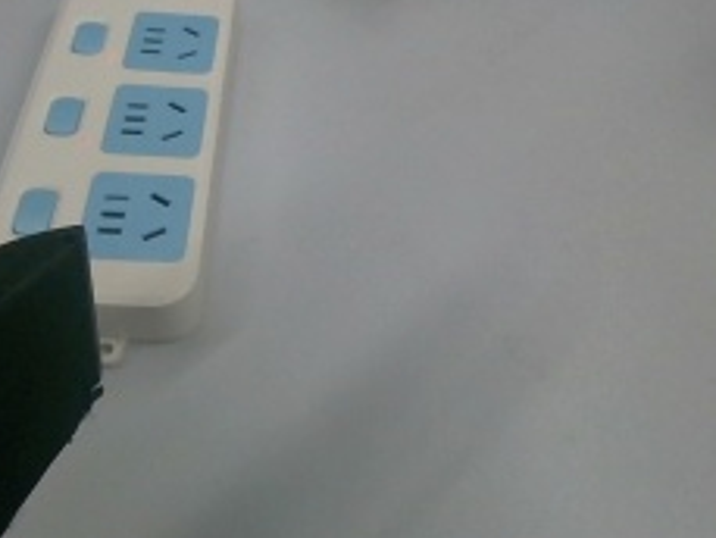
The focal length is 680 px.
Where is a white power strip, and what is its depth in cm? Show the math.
Pixel: (107, 170)
Opposite edges: (11, 147), (213, 173)
Span in pixels = sqrt((213 - 11)**2 + (173 - 147)**2) = 204 px
Real span ~ 7.0 cm
Distance from the camera = focal length * real span / span in pixels = 680 * 7.0 / 204 = 23.3 cm
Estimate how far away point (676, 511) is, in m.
0.220
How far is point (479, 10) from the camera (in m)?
0.353
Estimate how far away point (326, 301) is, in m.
0.249
